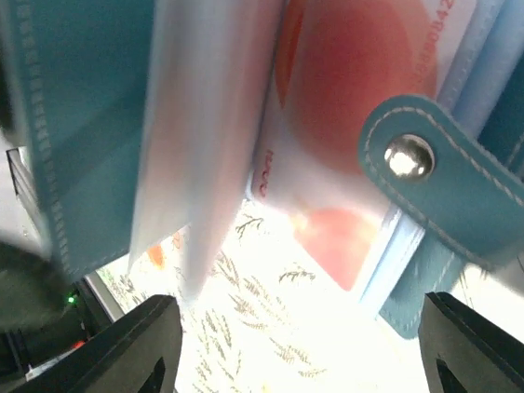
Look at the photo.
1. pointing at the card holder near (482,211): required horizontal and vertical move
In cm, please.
The move is 3.5 centimetres to the right and 3.1 centimetres up.
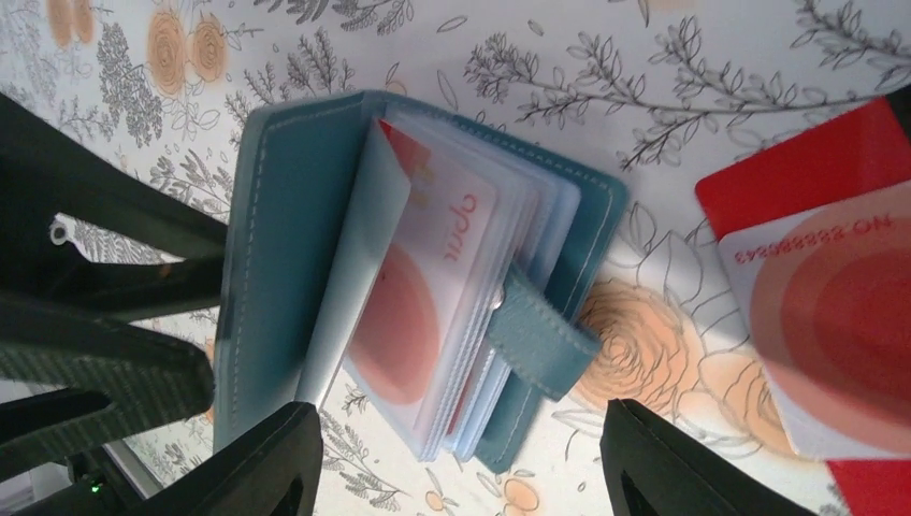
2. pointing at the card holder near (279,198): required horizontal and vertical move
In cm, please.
The move is 4.0 centimetres to the left and 4.2 centimetres up.
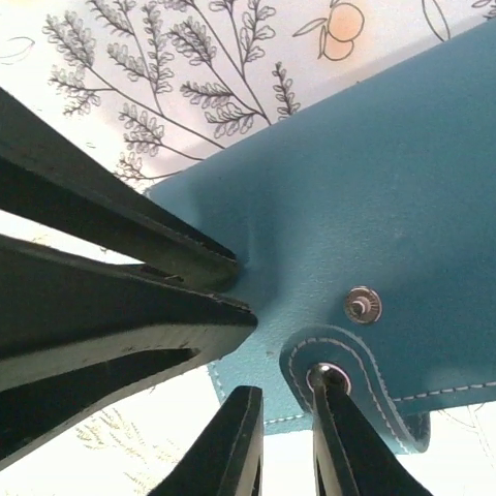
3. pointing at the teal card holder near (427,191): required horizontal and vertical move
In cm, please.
The move is 2.6 centimetres to the right and 4.4 centimetres up.
